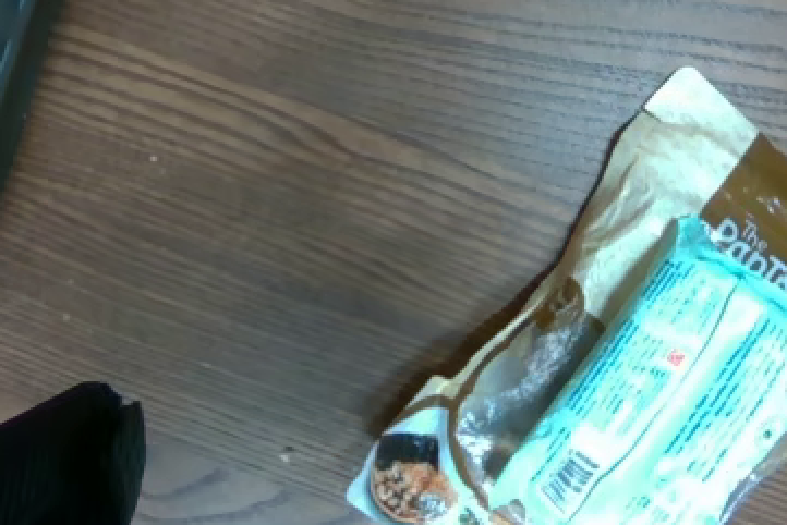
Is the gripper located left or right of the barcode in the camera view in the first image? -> Left
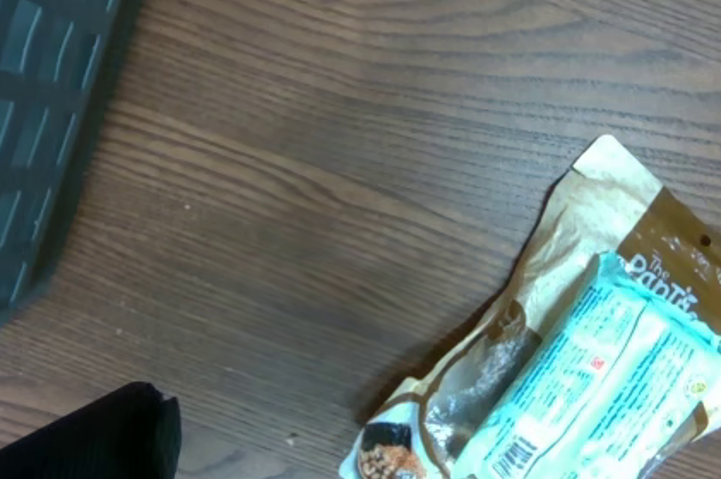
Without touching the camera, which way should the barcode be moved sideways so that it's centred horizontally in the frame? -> Left
